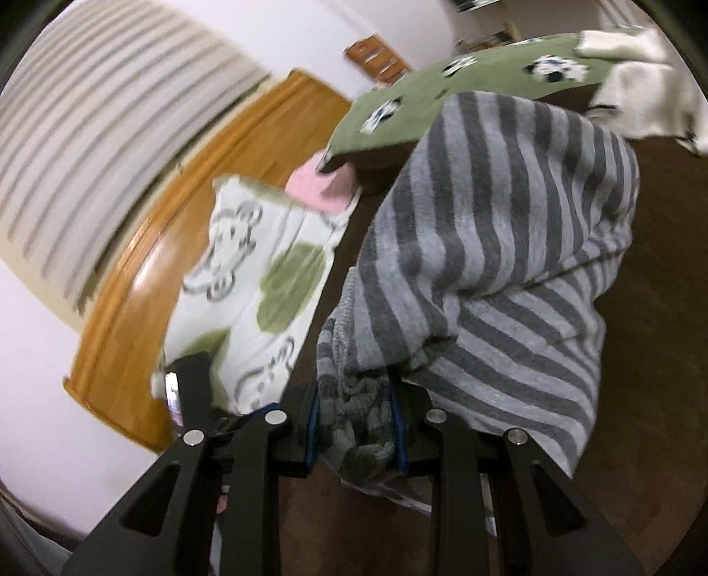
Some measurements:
Operator: camera to the point at (404, 445) longer than camera to the point at (123, 332)?
Robot: no
Operator: As seen in the photo, which lies farther from the camera: the point at (259, 70) or the point at (294, 411)?
Robot: the point at (259, 70)
Operator: Find which of the point at (179, 336) and the point at (276, 168) lies farther from the camera.
Robot: the point at (276, 168)
Operator: The point at (225, 373) — depth? (Unit: inches)
Robot: 20.9 in
